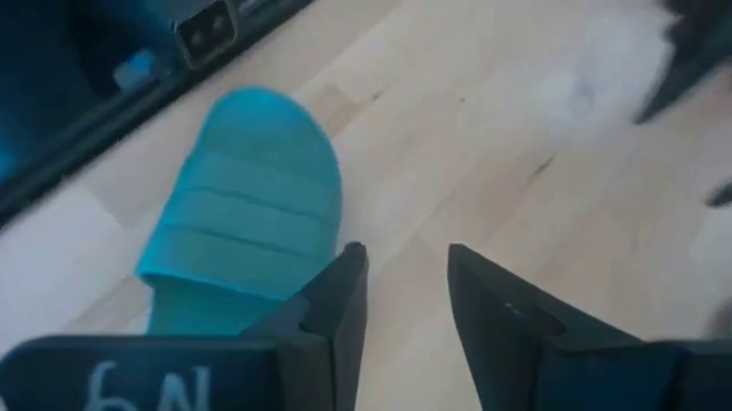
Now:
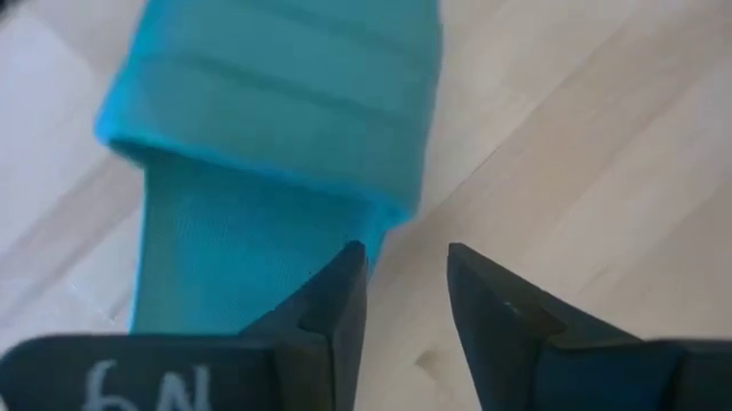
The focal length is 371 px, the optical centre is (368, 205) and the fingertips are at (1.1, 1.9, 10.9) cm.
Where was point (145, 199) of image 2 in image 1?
[153, 302]
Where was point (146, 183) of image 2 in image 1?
[154, 293]
